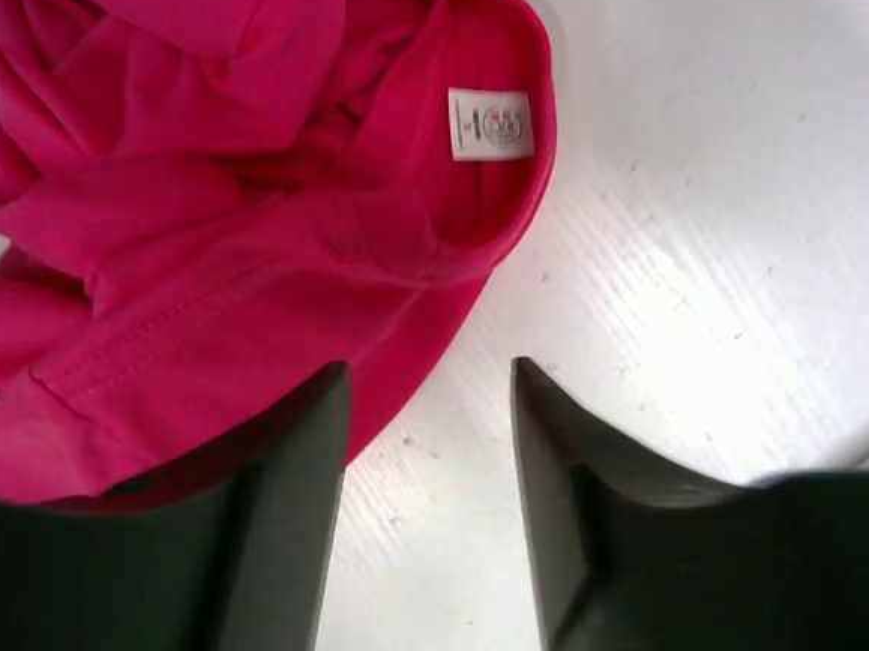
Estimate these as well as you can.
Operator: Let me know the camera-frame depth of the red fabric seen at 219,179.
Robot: About 0.189 m
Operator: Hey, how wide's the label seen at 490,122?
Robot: About 0.029 m
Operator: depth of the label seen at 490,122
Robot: About 0.213 m
